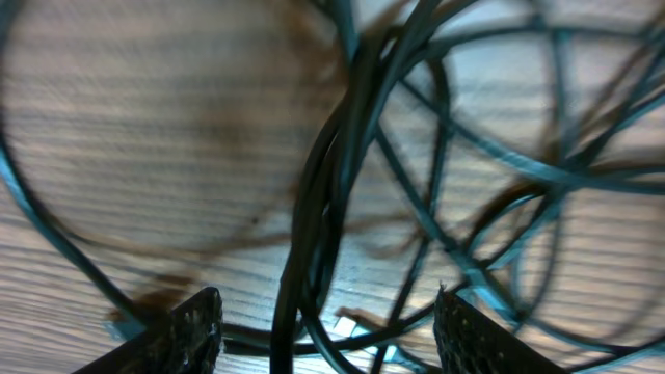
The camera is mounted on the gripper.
> camera to point (x=20, y=271) distance pls
Reply in plain English.
5.7 inches or so.
> Where along the depth axis is point (x=517, y=152), counting from the camera? Reply in plain English.
5.1 inches, roughly.
> Who's closer to the camera, point (x=445, y=133) or point (x=363, y=315)? Reply in plain English.
Should be point (x=445, y=133).
> Please compute the straight-line distance between point (x=517, y=152) and point (x=223, y=287). Reply in plain English.
Approximately 5.2 inches.
